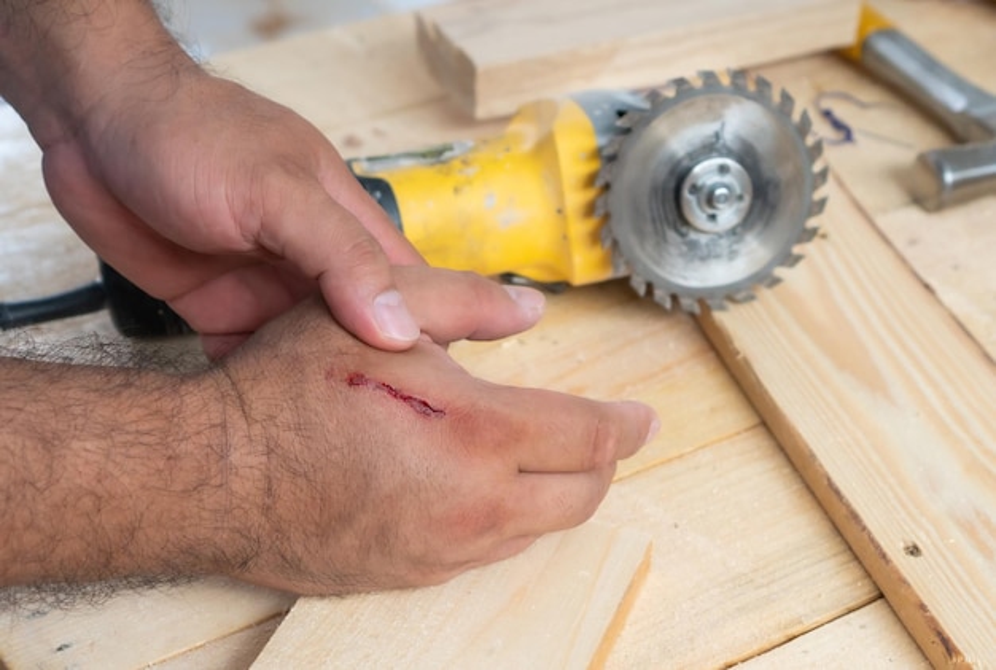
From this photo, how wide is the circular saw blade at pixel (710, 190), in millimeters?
123 mm.
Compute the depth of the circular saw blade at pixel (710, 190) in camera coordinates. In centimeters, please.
82 cm.
